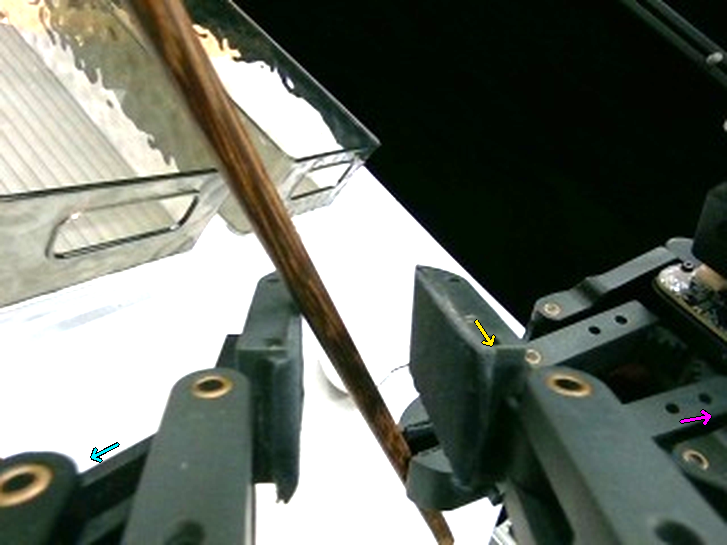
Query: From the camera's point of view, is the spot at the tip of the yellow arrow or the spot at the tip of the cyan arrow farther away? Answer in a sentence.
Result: Of the two, the spot at the tip of the cyan arrow and the spot at the tip of the yellow arrow, the farther is the spot at the tip of the cyan arrow.
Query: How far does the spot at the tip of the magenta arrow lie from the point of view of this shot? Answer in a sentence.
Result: In this image, the depth of the spot at the tip of the magenta arrow is roughly 13.4 cm.
